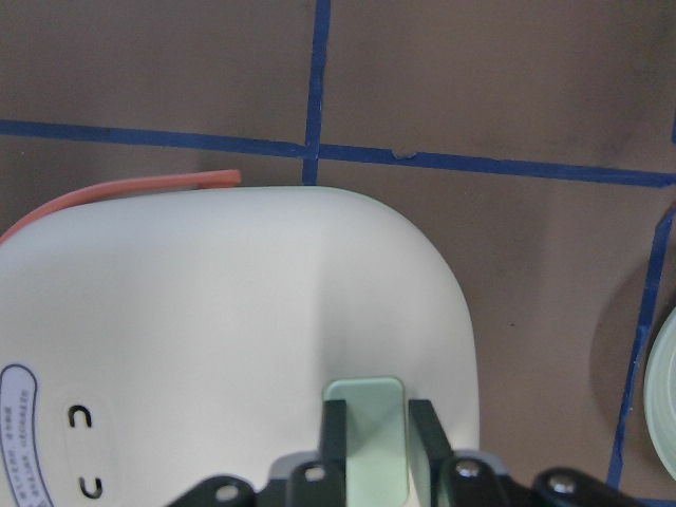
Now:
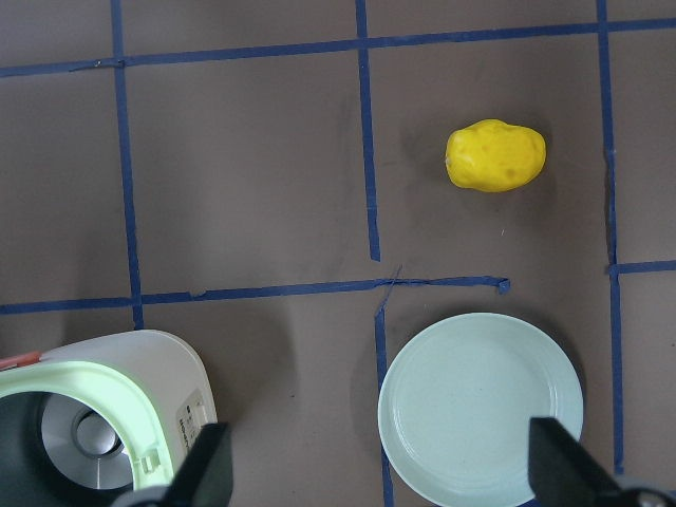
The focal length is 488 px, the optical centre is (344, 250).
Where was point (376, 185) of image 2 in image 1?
out of view
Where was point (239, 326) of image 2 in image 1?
[455, 213]
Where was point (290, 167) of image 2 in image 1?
out of view
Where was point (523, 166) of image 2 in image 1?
out of view
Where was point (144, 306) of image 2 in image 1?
[320, 161]
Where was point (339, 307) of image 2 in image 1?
[608, 207]
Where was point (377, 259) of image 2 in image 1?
out of view
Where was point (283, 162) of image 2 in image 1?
out of view
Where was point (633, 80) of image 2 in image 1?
out of view
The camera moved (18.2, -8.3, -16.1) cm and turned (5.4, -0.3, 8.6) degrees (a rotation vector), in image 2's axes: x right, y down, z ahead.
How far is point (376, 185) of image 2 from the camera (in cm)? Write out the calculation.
Match in image 1: out of view, so can't triangulate
Depth: about 48.7 cm
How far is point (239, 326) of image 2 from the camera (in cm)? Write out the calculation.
Match in image 1: (455, 213)
Lens distortion: small
With the camera's turn undone = (455, 213) rotated by (-5.4, 0.3, -8.6) degrees = (454, 243)
Shift in x = 454 - 239 = 215 px
Pixels from centre = 454 - 344 = 110 px
Depth = (focal length * move right - pixels from centre * move ahead) / shift = (488 * 18.2 - 110 * (-16.1)) / 215 = (8881.6 - (-1771)) / 215 = 10652.6 / 215 = 49.5 cm
